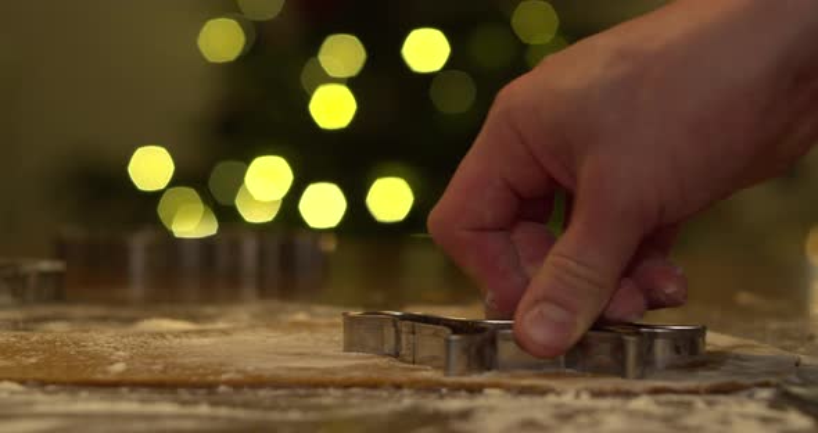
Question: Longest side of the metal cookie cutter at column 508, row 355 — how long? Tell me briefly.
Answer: Probably 10.2 centimetres.

